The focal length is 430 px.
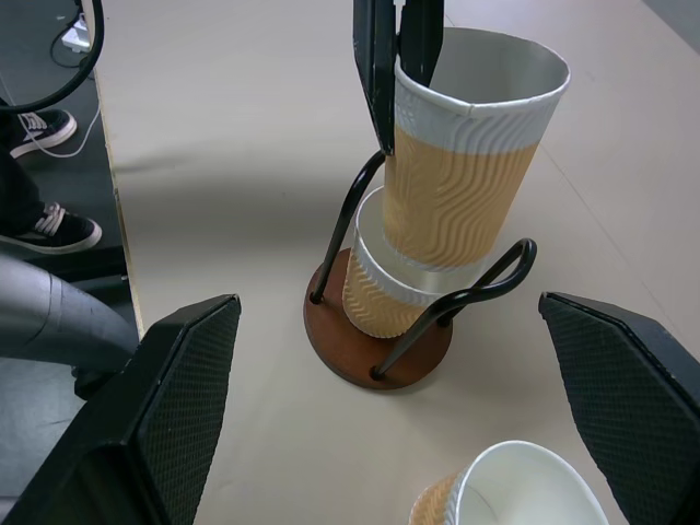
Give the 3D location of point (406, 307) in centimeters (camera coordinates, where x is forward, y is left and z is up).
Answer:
(23.3, -3.3, -2.4)

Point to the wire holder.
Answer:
[377, 348]

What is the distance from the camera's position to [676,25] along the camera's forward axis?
661mm

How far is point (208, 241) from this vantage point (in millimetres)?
308

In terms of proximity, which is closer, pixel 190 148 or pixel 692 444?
pixel 692 444

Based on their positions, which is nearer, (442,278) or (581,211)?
(442,278)

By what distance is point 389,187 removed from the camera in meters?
0.191

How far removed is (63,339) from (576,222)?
526 mm

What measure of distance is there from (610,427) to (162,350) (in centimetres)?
7.9

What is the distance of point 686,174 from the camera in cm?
46.9

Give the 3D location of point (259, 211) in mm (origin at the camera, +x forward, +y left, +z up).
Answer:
(329, 64, 39)

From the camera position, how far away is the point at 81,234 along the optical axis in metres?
1.019

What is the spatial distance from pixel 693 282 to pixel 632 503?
0.420 metres

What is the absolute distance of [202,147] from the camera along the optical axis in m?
0.350

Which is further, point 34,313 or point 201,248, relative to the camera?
point 34,313

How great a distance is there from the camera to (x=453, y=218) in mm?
176

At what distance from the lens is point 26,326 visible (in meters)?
0.409
